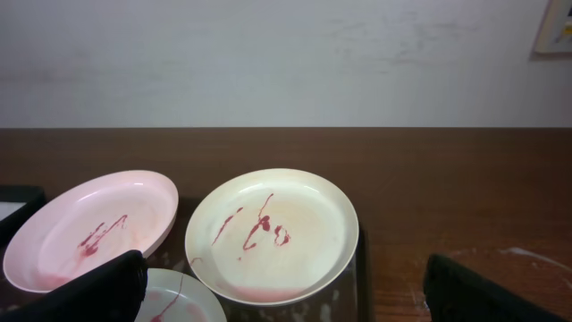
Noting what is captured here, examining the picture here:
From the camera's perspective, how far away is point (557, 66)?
1.741 feet

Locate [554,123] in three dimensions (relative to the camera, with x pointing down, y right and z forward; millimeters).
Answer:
(-72, 543, 575)

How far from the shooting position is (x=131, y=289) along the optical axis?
87mm

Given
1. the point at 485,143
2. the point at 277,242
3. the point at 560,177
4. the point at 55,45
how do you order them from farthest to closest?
the point at 55,45 → the point at 485,143 → the point at 560,177 → the point at 277,242

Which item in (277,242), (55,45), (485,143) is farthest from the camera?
(55,45)

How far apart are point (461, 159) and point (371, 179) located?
6.71 inches

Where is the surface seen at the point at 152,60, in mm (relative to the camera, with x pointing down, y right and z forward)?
(-215, -284, 625)

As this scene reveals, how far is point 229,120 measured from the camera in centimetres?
67.0

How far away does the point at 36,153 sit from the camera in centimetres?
61.0

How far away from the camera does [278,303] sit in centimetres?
24.9

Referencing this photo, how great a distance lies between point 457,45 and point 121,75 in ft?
2.301

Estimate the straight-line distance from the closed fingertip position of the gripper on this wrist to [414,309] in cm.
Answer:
22.4

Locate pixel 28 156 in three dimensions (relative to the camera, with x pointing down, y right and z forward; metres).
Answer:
(-0.008, -0.532, 0.598)

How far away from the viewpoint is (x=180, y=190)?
1.493 ft

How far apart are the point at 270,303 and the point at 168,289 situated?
108mm

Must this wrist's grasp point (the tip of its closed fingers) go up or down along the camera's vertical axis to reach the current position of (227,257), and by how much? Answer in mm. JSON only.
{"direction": "down", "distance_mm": 71}

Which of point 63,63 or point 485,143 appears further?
point 63,63

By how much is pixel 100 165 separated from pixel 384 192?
51.2 cm

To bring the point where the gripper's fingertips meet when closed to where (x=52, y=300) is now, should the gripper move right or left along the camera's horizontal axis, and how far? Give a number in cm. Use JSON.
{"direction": "left", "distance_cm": 4.9}

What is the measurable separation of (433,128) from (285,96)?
32.1cm

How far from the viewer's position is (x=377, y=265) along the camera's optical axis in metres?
0.304

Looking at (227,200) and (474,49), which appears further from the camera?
(474,49)

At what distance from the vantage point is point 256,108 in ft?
2.128

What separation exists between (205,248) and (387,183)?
275 mm

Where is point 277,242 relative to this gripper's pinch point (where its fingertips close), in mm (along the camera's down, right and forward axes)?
(59, -6, 233)

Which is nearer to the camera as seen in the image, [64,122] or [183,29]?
[183,29]

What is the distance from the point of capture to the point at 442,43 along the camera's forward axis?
1.770 feet
